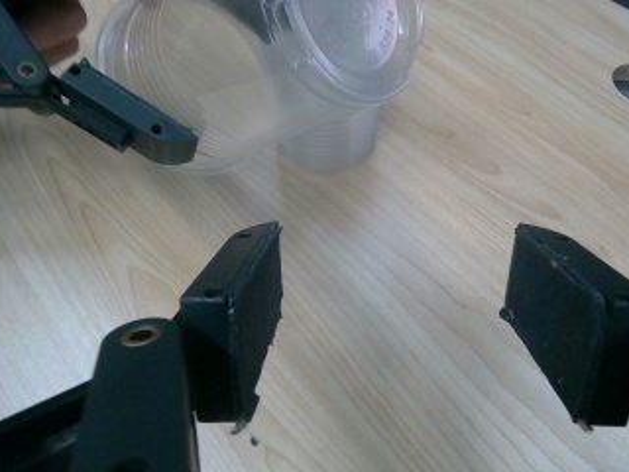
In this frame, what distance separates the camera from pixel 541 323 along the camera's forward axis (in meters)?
0.084

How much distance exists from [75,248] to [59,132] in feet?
0.320

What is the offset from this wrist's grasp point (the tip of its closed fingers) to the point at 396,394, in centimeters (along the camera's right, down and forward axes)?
(2.3, 7.6, 10.7)

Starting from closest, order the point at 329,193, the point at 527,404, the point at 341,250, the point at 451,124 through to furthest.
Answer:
the point at 527,404
the point at 341,250
the point at 329,193
the point at 451,124

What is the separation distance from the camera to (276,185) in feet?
0.935

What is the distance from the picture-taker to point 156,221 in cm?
27.4

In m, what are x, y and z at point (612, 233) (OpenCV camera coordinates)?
(0.193, -0.002, 0.260)

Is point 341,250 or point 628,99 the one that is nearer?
point 341,250

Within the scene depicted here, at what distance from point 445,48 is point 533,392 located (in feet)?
0.906

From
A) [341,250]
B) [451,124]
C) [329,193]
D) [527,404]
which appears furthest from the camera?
[451,124]

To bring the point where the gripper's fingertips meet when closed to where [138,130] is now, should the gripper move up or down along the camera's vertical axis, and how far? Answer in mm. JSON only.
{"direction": "up", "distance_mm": 38}

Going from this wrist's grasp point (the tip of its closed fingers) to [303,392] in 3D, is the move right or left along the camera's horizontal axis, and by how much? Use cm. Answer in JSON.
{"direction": "left", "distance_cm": 2.4}

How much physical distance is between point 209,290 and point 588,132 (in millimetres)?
333

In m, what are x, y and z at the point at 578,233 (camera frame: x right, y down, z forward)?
(0.171, -0.002, 0.261)

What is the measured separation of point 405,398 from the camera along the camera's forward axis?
217mm

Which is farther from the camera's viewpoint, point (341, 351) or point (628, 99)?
point (628, 99)

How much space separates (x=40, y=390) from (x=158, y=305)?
67 mm

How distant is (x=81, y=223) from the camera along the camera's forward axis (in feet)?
0.903

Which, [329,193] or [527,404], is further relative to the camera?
[329,193]

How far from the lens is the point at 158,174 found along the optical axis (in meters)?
0.292

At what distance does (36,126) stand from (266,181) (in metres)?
0.170

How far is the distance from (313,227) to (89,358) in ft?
0.462

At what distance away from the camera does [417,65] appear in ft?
1.114

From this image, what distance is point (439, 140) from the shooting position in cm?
30.1

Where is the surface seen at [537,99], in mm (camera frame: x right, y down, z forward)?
(175, -107, 319)

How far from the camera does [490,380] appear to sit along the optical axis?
219 millimetres

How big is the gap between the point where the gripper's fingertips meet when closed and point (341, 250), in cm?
14.9
